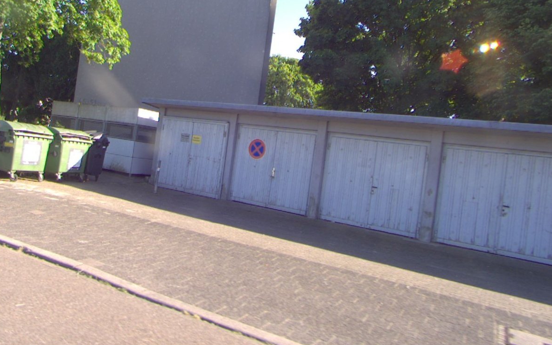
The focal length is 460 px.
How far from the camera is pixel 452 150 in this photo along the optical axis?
11.5 metres

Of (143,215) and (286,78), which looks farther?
(286,78)

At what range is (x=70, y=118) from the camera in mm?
17169

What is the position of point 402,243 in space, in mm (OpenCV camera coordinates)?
(2798, 1517, 10934)

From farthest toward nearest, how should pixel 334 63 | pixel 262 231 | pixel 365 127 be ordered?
pixel 334 63 > pixel 365 127 > pixel 262 231

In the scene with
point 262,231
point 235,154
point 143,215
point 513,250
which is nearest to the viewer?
point 143,215

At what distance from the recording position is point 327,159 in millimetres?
12740

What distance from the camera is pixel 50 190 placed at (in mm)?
10382

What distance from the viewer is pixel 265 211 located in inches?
510

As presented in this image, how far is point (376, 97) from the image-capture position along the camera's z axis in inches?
1065

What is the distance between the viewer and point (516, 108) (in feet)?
64.1

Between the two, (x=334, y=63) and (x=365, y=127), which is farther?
(x=334, y=63)

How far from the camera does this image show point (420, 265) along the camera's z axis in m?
8.75

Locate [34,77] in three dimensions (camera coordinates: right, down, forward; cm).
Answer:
(-2068, -784, 3678)

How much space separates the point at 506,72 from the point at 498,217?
11352mm

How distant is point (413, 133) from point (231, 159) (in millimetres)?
5165

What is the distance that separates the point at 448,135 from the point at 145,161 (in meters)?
9.97

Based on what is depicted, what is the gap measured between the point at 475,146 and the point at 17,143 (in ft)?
35.6

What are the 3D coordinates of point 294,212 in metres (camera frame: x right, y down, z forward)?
(0.47, 1.08, 13.11)

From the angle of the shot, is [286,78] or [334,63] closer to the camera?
[334,63]

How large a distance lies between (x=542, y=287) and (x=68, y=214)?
8379 millimetres

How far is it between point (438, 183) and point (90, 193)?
27.5ft

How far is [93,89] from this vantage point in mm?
25123
